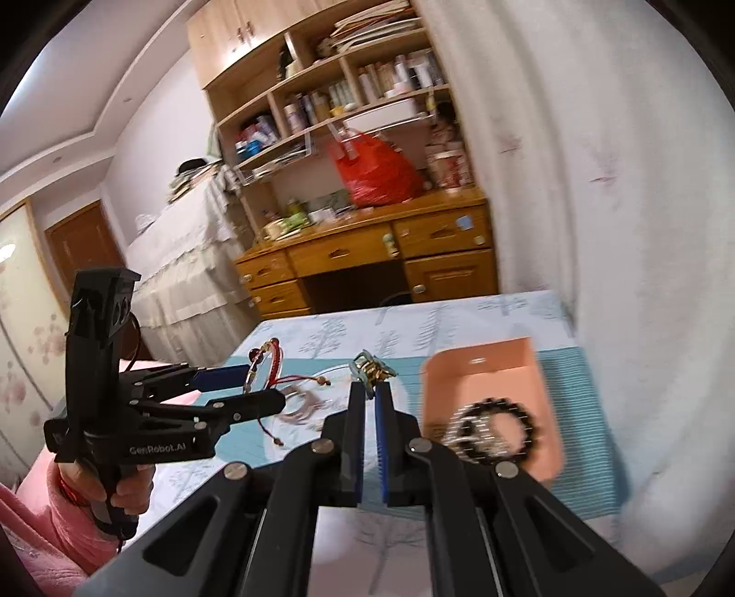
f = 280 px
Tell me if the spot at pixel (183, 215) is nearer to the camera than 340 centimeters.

yes

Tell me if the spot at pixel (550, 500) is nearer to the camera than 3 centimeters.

no

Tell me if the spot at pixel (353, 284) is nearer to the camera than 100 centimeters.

no

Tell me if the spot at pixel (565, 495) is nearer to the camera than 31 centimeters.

yes

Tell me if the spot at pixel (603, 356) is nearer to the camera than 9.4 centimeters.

no

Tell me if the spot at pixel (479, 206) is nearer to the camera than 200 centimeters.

yes

